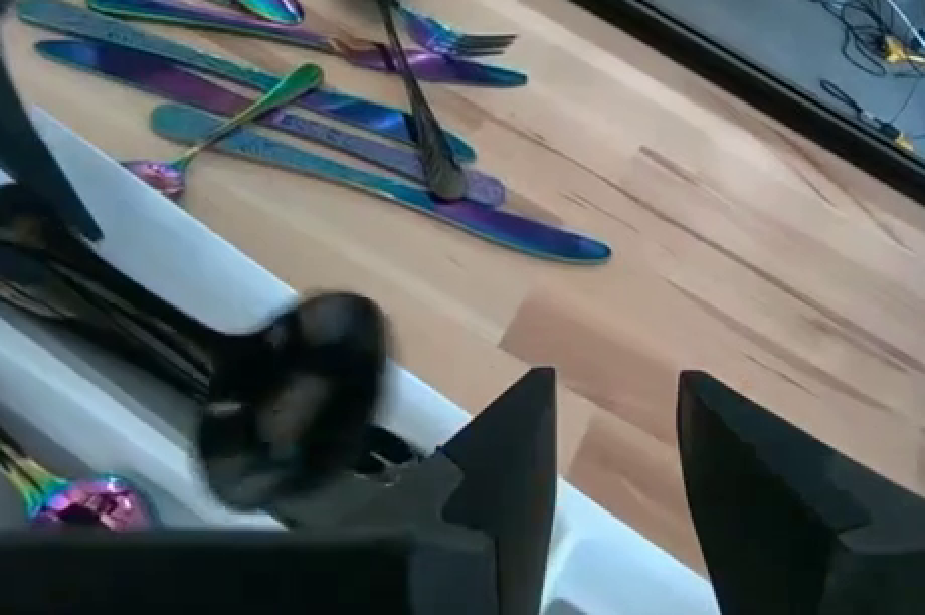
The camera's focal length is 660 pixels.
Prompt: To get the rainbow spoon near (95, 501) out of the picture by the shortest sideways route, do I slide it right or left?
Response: left

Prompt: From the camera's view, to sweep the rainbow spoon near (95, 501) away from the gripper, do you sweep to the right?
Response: no

